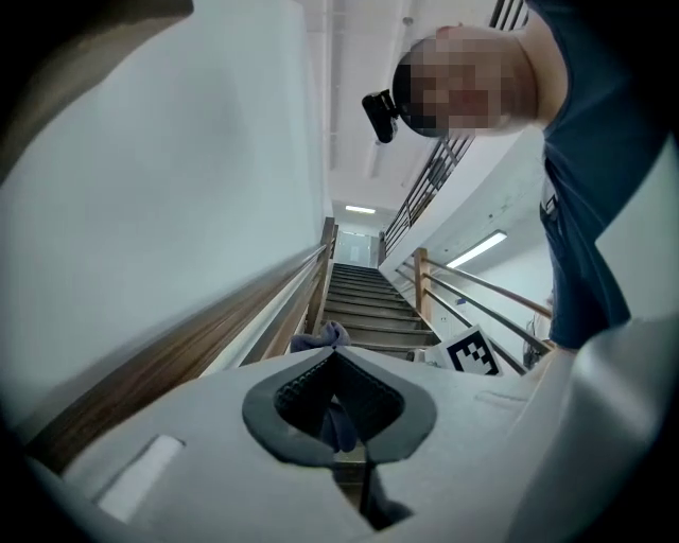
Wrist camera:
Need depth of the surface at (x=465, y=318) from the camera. about 120.3 cm
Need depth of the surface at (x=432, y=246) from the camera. about 216.7 cm
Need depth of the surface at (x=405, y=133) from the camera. about 376.7 cm
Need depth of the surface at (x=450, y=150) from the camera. about 160.4 cm
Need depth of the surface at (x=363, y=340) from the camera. about 141.5 cm
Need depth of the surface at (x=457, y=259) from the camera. about 218.8 cm
